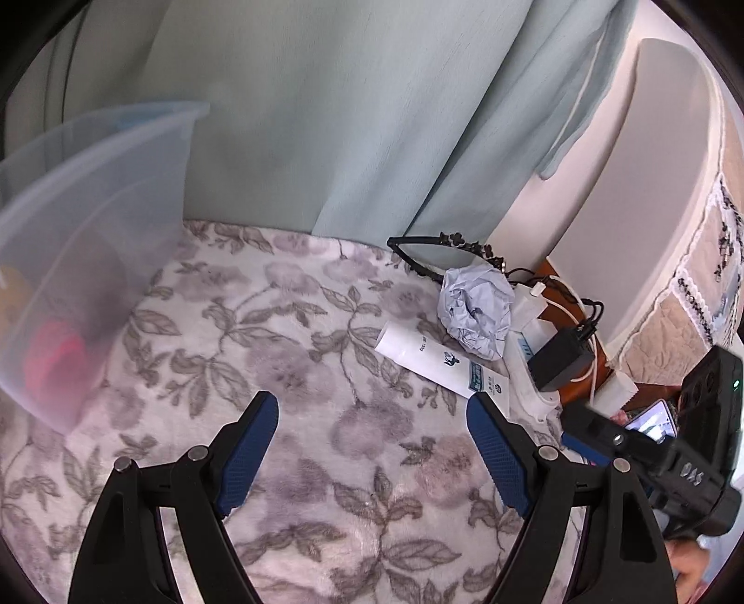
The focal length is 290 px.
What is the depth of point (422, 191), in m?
0.29
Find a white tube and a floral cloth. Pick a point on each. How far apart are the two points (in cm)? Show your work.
White tube: pixel (435, 358), depth ≈ 24.7 cm
Floral cloth: pixel (298, 372), depth ≈ 22.3 cm
Gap in the image plane ≈ 11.6 cm
Depth gap = 24.7 - 22.3 = 2.4 cm
Straight-line distance = √(gap in the image plane² + depth gap²) = √(11.6² + 2.4²) = 11.8 cm
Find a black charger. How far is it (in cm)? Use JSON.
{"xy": [561, 358], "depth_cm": 23.2}
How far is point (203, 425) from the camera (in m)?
0.17
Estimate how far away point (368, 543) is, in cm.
14.5
